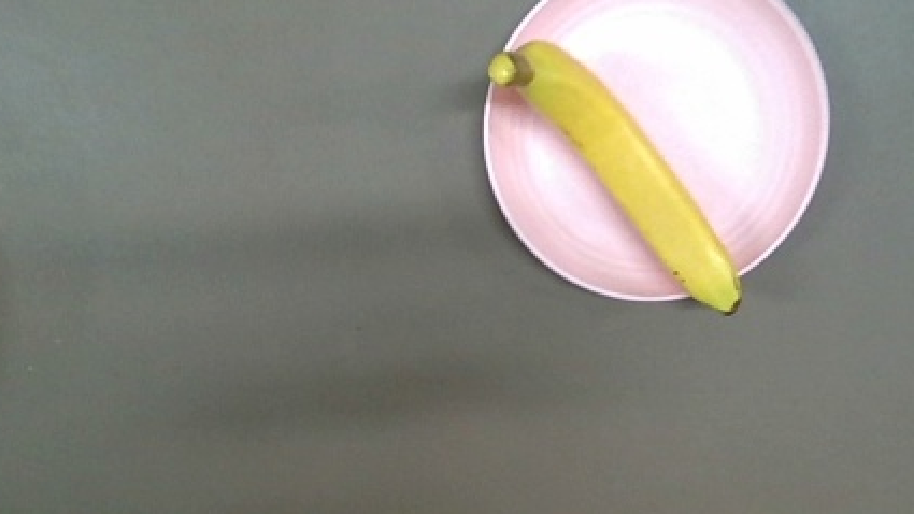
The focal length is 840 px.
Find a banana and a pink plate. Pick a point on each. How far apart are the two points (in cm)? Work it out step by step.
Banana: at (553, 82), depth ~ 45.3 cm
Pink plate: at (706, 56), depth ~ 48.5 cm
Offset across the image ~ 9.4 cm
Depth offset = 48.5 - 45.3 = 3.2 cm
Straight-line distance = sqrt(offset across the image**2 + depth offset**2) = sqrt(9.4**2 + 3.2**2) = 9.9 cm
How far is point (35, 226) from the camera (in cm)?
54.1
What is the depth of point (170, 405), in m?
0.566
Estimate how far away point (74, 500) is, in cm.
58.8
